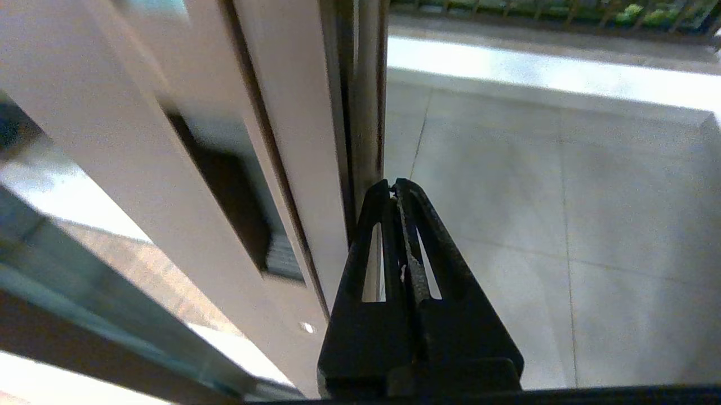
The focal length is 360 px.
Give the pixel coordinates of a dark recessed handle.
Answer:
[225, 197]

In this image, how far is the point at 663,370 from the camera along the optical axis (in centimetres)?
100.9
